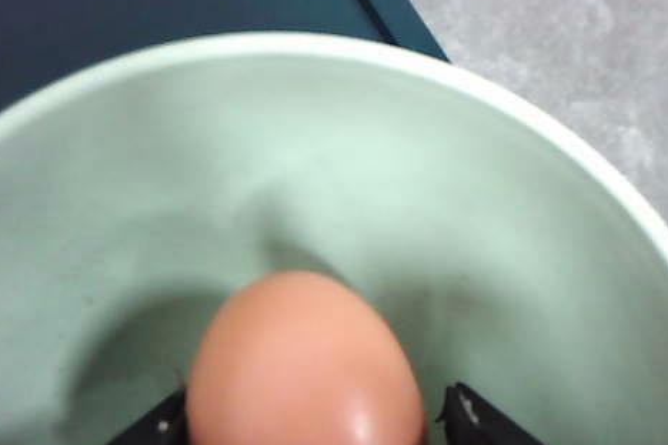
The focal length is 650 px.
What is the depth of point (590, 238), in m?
0.108
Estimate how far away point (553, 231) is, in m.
0.113
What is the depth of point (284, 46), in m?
0.103
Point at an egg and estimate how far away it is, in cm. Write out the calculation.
Location: (304, 407)
Opposite edges: (191, 440), (426, 426)
Size in the image = √((426 − 191)² + (440 − 426)²) = 235 px
True size ≈ 4.0 cm
Depth = focal length × true size / size in the image = 650 × 4.0 / 235 = 11.1 cm
